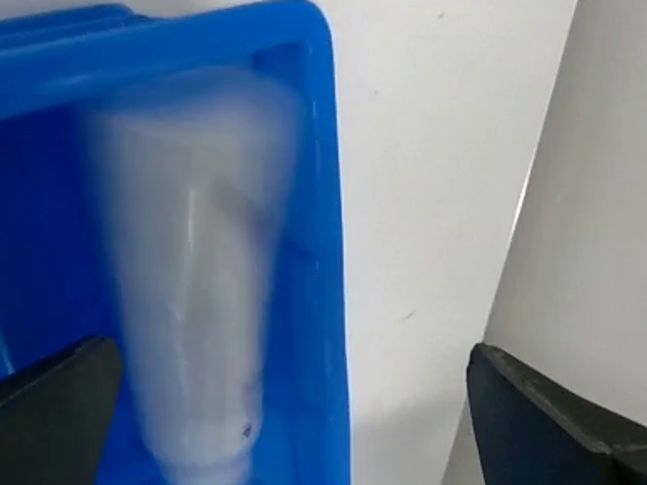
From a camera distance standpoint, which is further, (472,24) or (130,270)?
(472,24)

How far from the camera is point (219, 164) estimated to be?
0.171 meters

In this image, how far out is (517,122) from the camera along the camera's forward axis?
436 millimetres

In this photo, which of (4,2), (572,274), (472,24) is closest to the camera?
(4,2)

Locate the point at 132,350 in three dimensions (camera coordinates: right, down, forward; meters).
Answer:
(-0.060, 0.034, 0.205)

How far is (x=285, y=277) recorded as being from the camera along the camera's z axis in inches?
7.81

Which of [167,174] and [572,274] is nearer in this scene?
[167,174]

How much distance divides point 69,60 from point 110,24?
0.260 feet

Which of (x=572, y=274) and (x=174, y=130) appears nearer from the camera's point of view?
(x=174, y=130)

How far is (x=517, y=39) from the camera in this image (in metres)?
0.405

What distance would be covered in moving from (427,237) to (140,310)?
0.230m

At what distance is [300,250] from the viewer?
0.623 feet

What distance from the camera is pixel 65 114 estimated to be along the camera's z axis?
20.0cm

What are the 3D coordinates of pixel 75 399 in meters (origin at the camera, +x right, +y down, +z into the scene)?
(-0.048, 0.030, 0.123)

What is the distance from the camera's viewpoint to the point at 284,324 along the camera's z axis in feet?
0.693

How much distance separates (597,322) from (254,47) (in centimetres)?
44.1

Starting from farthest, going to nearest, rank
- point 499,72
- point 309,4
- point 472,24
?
point 499,72 > point 472,24 > point 309,4

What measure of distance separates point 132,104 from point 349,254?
7.39 inches

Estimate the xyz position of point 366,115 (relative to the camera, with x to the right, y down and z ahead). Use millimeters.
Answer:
(20, -60, 317)

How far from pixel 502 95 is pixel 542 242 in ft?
0.558

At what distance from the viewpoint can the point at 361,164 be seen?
0.324 meters

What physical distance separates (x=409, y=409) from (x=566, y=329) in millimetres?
170

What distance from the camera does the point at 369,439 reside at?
0.409 m
